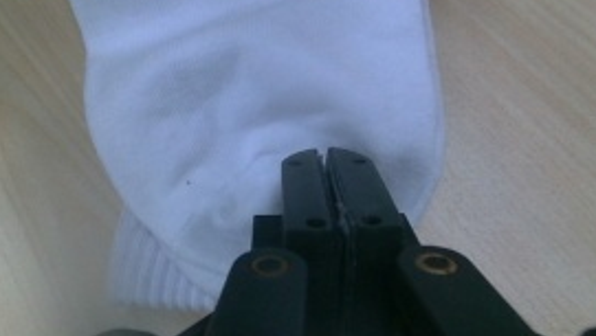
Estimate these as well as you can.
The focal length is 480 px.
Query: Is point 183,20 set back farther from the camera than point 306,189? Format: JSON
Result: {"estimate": true}
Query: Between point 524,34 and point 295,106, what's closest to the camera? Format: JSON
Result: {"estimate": "point 295,106"}
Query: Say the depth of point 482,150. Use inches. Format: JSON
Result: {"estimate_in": 5}
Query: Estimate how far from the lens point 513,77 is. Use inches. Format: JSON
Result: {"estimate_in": 5}
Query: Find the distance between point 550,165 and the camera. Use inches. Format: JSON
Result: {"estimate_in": 5}
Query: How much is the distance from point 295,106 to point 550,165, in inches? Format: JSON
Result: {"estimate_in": 3}
